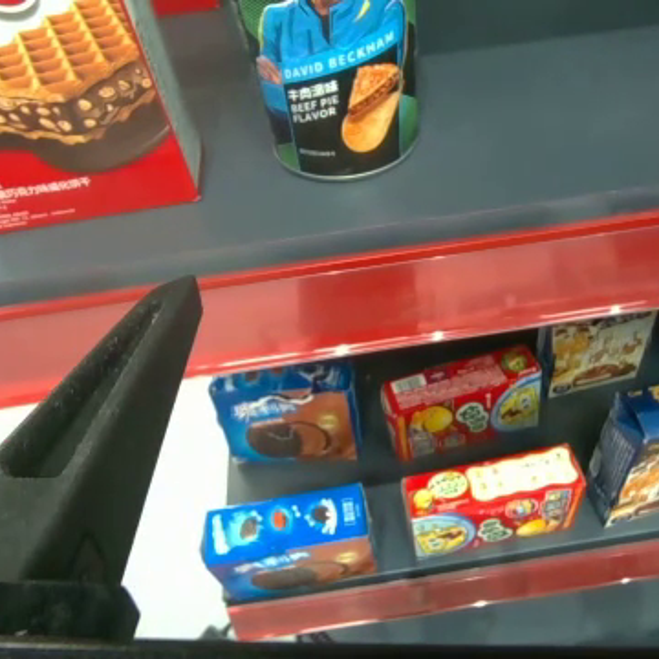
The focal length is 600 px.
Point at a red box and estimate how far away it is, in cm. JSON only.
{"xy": [467, 399], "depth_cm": 56.0}
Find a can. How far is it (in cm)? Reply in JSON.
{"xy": [330, 46], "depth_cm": 20.3}
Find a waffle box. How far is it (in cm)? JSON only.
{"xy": [15, 85], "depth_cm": 19.2}
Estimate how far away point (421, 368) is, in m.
0.58
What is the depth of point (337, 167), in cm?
23.8
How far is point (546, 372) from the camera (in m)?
0.61
